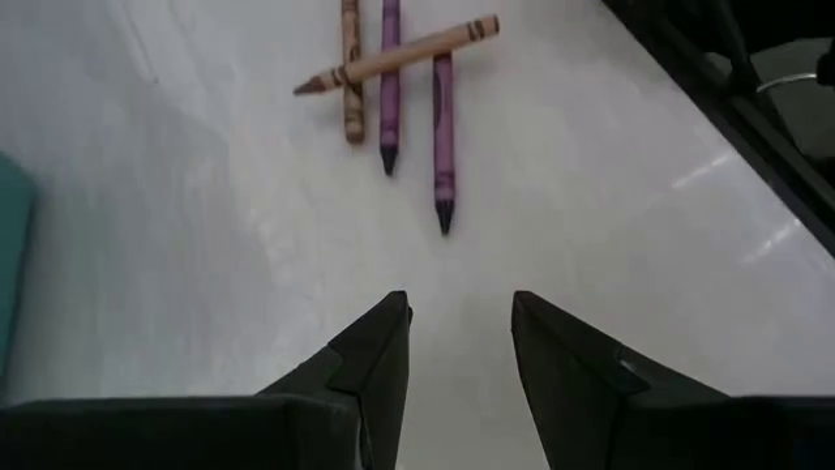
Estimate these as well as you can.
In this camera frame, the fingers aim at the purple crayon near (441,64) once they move up.
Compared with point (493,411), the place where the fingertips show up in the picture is higher.
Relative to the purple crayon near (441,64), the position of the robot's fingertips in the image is lower.
